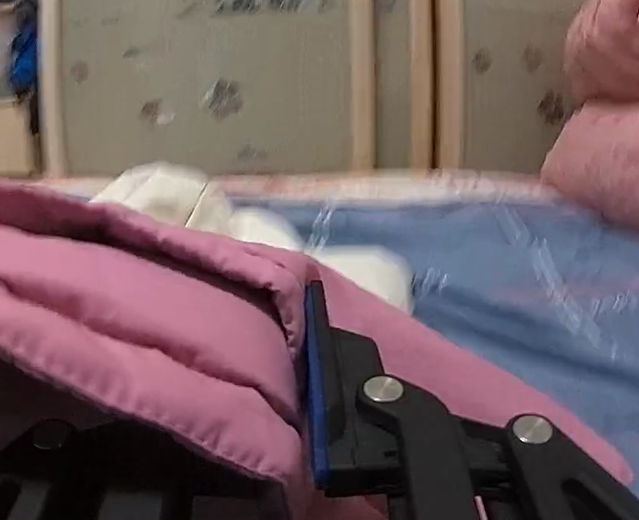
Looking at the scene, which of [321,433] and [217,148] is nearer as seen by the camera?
[321,433]

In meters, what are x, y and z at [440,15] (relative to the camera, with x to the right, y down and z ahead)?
(0.298, -0.567, 1.020)

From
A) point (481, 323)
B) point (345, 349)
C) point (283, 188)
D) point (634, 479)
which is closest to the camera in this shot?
point (345, 349)

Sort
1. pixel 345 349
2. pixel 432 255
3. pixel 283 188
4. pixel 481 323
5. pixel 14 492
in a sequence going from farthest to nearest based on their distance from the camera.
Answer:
1. pixel 283 188
2. pixel 432 255
3. pixel 481 323
4. pixel 345 349
5. pixel 14 492

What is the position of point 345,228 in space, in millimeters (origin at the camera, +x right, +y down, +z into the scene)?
(37, -45, 701)

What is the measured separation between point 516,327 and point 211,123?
0.883 m

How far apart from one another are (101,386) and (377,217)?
2.307 ft

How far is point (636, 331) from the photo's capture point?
41.4cm

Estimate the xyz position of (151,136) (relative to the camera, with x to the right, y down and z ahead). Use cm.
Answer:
(-40.7, -29.1, 109.4)

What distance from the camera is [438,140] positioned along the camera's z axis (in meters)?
1.142

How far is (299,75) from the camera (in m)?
1.060

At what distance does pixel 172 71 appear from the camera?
1040mm

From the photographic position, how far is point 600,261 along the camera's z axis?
573mm

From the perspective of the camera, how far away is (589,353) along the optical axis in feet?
1.187

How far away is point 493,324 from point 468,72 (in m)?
0.830

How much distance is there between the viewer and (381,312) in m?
0.136

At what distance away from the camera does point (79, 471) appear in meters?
0.066

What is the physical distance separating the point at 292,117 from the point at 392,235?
0.530 m

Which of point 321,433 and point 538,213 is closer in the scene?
point 321,433

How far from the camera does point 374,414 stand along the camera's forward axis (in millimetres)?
78

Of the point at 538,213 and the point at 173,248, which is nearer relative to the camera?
the point at 173,248

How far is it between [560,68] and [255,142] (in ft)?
2.641

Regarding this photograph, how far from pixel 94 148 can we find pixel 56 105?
0.151 m
